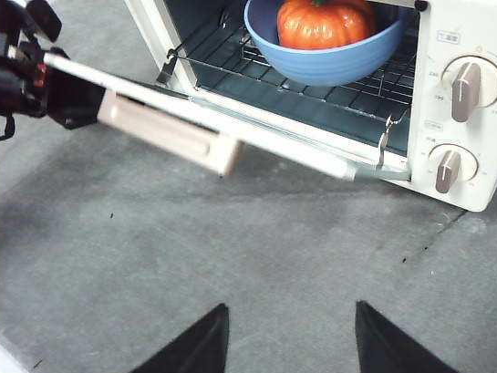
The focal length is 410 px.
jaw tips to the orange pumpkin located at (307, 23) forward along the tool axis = 25.8 cm
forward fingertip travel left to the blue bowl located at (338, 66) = 23.8 cm
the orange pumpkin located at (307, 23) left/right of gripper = right
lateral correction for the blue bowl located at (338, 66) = right
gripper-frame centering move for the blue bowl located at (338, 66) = 3.8 cm to the right, 6.6 cm up
